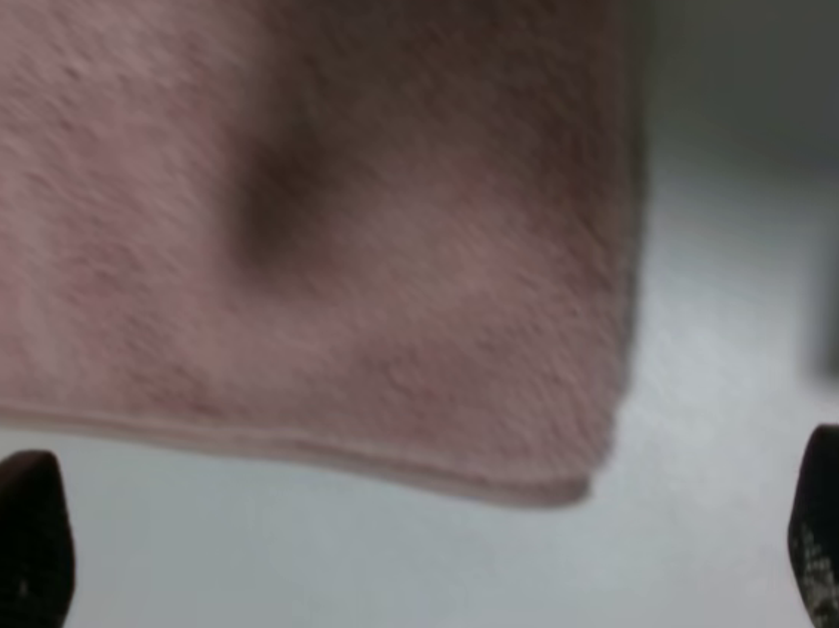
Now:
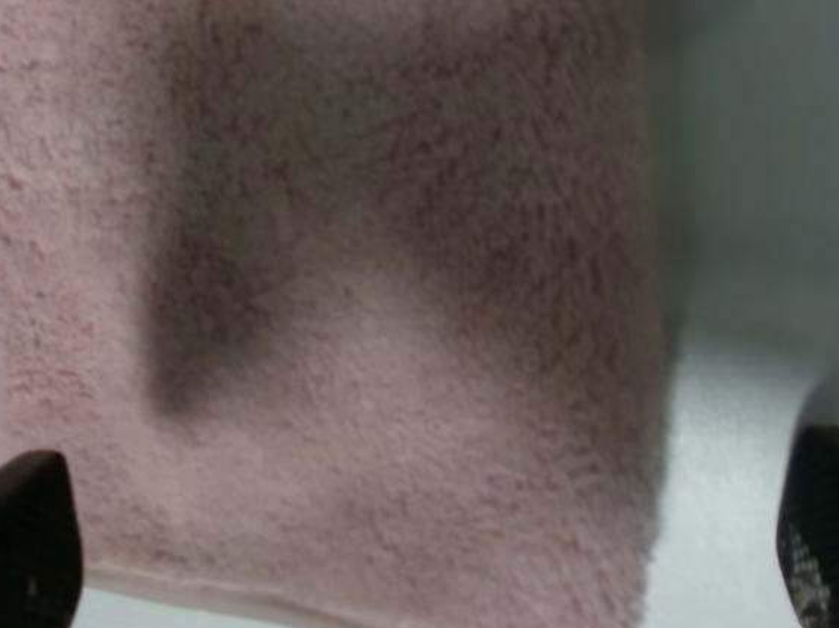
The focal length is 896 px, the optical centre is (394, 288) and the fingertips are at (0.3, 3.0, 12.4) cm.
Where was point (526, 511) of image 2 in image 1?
[516, 352]
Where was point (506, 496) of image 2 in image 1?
[499, 341]
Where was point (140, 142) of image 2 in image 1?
[187, 37]
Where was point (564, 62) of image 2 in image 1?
out of view
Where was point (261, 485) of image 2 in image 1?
[290, 344]
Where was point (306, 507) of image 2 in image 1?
[328, 361]
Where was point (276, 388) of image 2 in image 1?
[304, 258]
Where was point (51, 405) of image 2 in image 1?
[106, 276]
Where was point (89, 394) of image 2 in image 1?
[140, 267]
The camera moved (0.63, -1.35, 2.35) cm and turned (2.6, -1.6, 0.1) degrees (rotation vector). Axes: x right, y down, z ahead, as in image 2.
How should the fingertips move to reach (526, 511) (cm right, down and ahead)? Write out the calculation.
Same point in image 1: (516, 352)
Lens distortion: small
With the camera's turn undone = (516, 352) rotated by (-2.6, 1.6, -0.1) degrees = (542, 393)
Shift in y = 393 − 511 = -118 px
Pixels from centre = 393 − 288 = 105 px
Depth = (focal length × move down − pixels from centre × move ahead) ÷ shift = (896 × (-1.35) − 105 × 2.35) ÷ (-118) = (-1209.6 − 246.75) ÷ (-118) = -1456.35 ÷ (-118) = 12.3 cm
Right of the camera = (x − centre x) × depth ÷ focal length = (526 − 394) × 12.3 ÷ 896 = 1.8 cm
Down from the camera = (y − centre y) × depth ÷ focal length = (511 − 288) × 12.3 ÷ 896 = 3.1 cm
From the fingertips = (right, down, depth) − fingertips = (1.8, 3.1, 12.3) − (0.3, 3.0, 12.4) = (1.5, 0.1, -0.1) cm
If I closed now, would that point be between the fingertips? yes
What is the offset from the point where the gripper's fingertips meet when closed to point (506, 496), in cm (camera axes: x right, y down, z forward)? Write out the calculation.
Same point in image 1: (499, 341)
Lens distortion: small
With the camera's turn undone = (499, 341) rotated by (-2.6, 1.6, -0.1) degrees = (525, 382)
Shift in y = 382 − 496 = -114 px
Pixels from centre = 382 − 288 = 94 px
Depth = (focal length × move down − pixels from centre × move ahead) ÷ shift = (896 × (-1.35) − 94 × 2.35) ÷ (-114) = (-1209.6 − 220.9) ÷ (-114) = -1430.5 ÷ (-114) = 12.5 cm
Right of the camera = (x − centre x) × depth ÷ focal length = (506 − 394) × 12.5 ÷ 896 = 1.6 cm
Down from the camera = (y − centre y) × depth ÷ focal length = (496 − 288) × 12.5 ÷ 896 = 2.9 cm
From the fingertips = (right, down, depth) − fingertips = (1.6, 2.9, 12.5) − (0.3, 3.0, 12.4) = (1.3, -0.1, 0.1) cm
If I closed now, would that point be between the fingertips? yes
